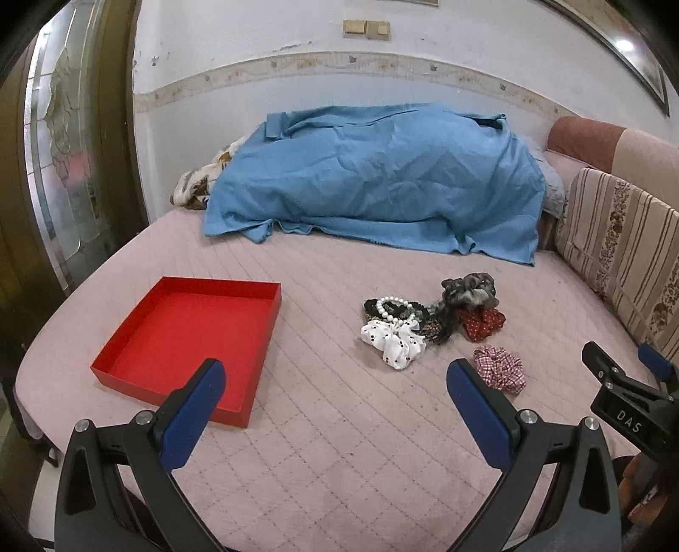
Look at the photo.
| depth reading for the pink quilted bed @ (340, 446) (cm) | 23 |
| farther from camera (point (343, 398) vs point (304, 481)) | point (343, 398) |
| point (445, 405) camera range (cm) | 27 |
| farther one between point (491, 194) and point (531, 129) | point (531, 129) |
| spatial distance point (412, 375) to the pink quilted bed @ (340, 446) (cm) | 14 |
| point (412, 375) depth (cm) | 31 |
